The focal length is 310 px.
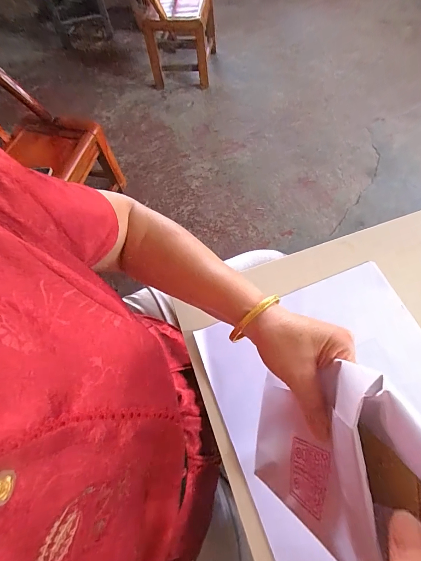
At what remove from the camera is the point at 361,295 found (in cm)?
45.6

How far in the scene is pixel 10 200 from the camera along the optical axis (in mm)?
221

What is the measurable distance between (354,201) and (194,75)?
3.465 ft

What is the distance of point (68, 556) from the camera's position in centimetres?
18.9

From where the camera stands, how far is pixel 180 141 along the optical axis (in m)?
1.424

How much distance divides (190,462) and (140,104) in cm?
162.6

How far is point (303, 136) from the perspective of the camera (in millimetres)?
1522

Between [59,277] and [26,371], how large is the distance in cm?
7.1

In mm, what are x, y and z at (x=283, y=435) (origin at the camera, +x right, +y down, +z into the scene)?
(74, 153, 306)

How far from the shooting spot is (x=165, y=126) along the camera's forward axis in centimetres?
150.0

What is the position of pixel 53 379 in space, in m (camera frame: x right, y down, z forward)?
(-0.098, 0.062, 0.203)

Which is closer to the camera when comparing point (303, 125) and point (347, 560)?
point (347, 560)

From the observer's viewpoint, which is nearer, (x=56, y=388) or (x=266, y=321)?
(x=56, y=388)

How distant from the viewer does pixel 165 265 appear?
1.129 ft

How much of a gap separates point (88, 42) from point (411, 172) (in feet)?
6.002

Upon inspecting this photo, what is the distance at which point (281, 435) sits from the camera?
30.9 centimetres

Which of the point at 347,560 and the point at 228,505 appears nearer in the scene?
the point at 347,560

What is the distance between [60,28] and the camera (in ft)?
5.141

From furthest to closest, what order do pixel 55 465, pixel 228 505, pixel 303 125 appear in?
pixel 303 125 → pixel 228 505 → pixel 55 465

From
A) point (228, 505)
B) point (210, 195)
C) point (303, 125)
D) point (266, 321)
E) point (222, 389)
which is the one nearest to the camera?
point (266, 321)

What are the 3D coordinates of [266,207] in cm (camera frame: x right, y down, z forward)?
(25.8, -32.8, 133.3)

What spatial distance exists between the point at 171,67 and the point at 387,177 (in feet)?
3.981

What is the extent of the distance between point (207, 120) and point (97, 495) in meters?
1.609
